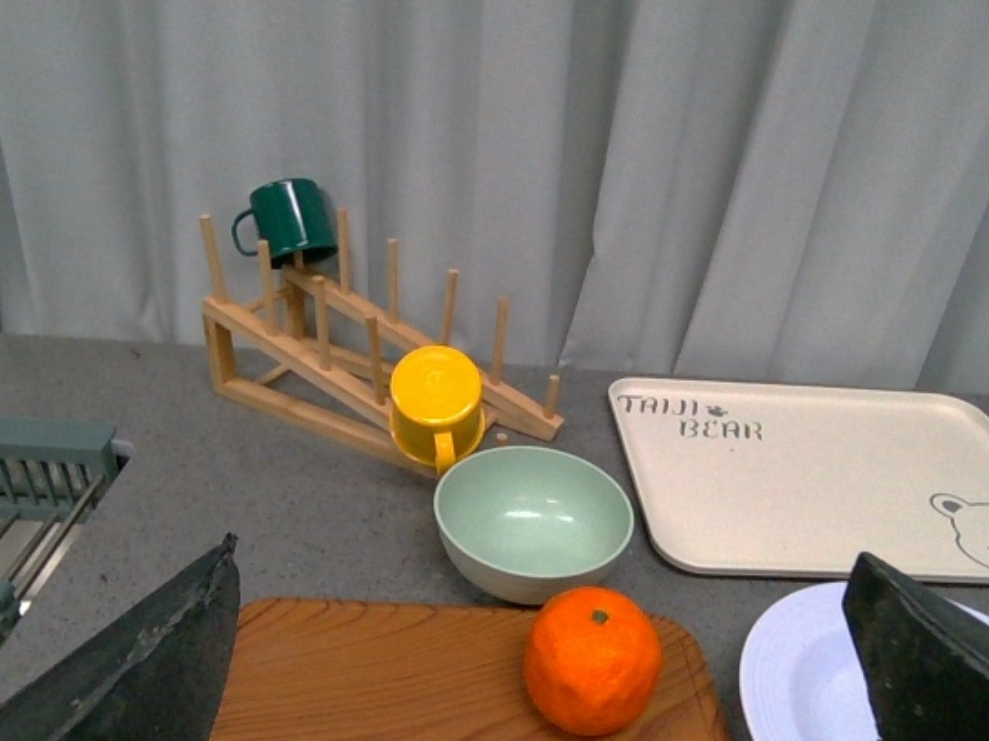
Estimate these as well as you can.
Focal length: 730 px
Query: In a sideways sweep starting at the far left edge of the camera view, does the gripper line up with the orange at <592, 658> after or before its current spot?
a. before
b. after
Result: b
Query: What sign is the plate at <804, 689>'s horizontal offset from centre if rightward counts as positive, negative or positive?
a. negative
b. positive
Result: b
